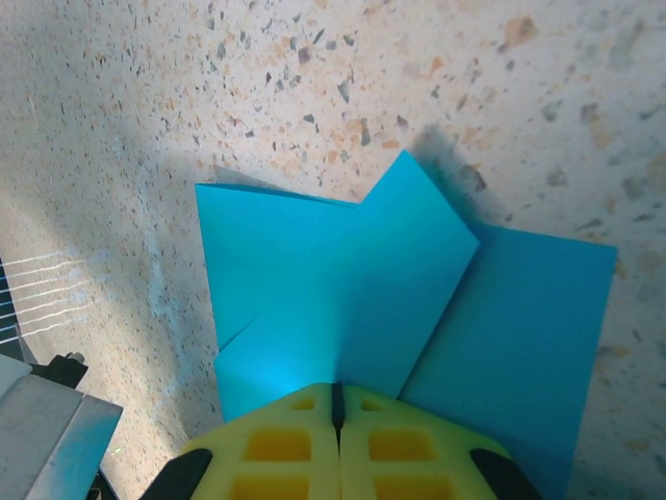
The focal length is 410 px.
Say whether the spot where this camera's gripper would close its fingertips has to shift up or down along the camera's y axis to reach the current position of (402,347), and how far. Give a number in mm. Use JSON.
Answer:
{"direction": "up", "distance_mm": 17}

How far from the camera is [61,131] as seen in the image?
0.201 m

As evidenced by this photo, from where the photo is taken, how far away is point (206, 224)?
4.43 inches

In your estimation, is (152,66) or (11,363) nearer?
(11,363)

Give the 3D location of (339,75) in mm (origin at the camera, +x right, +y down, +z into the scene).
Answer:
(1, -32, 73)

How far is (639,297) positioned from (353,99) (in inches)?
2.07

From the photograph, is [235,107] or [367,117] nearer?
[367,117]

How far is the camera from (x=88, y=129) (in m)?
0.172

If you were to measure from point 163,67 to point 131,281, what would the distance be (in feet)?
0.330

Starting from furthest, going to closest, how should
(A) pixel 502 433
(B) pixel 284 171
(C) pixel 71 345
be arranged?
(C) pixel 71 345 > (B) pixel 284 171 > (A) pixel 502 433

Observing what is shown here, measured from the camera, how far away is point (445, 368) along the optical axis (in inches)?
2.81

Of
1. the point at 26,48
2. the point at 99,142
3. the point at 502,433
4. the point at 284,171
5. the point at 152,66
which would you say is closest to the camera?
the point at 502,433

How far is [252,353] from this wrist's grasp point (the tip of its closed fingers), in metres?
0.034

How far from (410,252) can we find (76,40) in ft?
0.550

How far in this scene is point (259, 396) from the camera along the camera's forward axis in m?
0.119

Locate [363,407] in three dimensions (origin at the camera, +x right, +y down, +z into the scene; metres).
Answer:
(0.006, 0.030, 0.078)

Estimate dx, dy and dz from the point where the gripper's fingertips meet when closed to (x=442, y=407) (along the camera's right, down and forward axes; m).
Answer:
(0.018, -0.007, -0.019)

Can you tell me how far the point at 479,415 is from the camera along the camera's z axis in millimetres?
69

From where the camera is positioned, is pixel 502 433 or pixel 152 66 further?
pixel 152 66

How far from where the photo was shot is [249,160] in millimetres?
98

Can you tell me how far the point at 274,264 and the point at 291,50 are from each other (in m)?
0.046

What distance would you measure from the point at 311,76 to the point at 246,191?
0.032m

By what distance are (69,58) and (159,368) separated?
0.451ft

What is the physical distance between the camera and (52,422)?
8.4 centimetres

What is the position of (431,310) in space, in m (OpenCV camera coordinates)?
(0.017, 0.010, 0.070)

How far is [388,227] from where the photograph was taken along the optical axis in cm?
7.1

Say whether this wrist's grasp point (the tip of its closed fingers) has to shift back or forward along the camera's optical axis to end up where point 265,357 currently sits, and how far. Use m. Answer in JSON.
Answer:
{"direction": "forward", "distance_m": 0.017}
